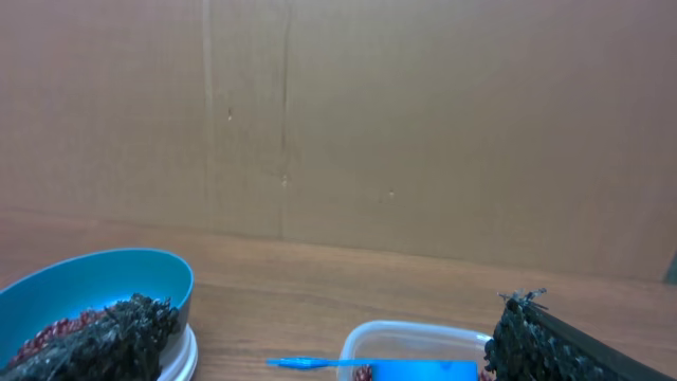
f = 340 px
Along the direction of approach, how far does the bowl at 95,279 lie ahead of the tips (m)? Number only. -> 0.225
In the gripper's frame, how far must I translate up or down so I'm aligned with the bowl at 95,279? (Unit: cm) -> down by 17.6
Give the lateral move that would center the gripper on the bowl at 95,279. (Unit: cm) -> left by 26.6
